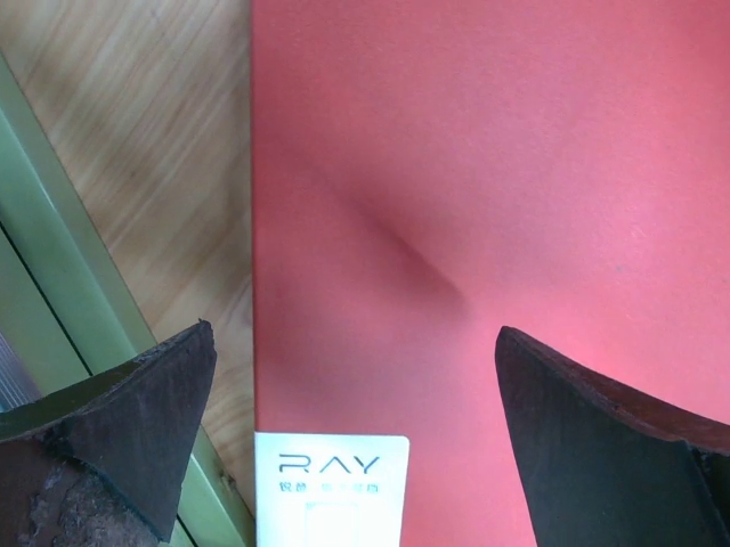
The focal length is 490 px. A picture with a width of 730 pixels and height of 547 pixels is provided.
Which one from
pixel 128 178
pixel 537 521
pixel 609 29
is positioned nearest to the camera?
pixel 537 521

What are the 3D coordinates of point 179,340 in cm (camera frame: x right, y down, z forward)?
(-4.7, 1.7, 12.3)

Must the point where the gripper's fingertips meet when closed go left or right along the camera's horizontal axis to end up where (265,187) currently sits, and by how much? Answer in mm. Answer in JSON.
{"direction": "left", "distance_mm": 28}

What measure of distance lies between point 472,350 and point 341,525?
91 mm

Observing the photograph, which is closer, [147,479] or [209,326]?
[147,479]

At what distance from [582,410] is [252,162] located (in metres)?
0.11

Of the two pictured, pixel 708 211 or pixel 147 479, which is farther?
pixel 708 211

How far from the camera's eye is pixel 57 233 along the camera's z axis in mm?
165

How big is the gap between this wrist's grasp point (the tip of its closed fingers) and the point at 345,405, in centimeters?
4.2

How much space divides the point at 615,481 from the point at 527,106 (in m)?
0.11

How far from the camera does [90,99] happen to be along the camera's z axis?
167mm

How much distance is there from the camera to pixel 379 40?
141 mm

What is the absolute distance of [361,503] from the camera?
193 millimetres

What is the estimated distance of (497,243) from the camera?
0.532 ft

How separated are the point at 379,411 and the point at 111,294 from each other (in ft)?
0.35

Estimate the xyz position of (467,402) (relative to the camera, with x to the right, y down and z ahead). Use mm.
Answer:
(37, 48, 181)

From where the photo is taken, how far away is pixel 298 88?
0.14 meters

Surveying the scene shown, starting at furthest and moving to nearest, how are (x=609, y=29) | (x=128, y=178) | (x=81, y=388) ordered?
(x=128, y=178), (x=609, y=29), (x=81, y=388)

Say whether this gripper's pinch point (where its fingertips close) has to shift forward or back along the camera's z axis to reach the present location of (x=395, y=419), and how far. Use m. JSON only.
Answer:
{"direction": "forward", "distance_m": 0.033}

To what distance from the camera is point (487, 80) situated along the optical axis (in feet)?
0.48

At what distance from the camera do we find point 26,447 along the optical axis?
0.06 meters

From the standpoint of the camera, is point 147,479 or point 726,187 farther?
point 726,187

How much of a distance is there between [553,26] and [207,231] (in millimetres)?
133

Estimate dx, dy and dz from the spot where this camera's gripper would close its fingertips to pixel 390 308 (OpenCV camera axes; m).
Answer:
(0.012, -0.007, 0.018)

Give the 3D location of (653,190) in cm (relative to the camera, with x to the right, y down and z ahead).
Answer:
(9.2, -2.7, 15.9)

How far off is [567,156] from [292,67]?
0.09 m

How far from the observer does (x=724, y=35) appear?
0.475 feet
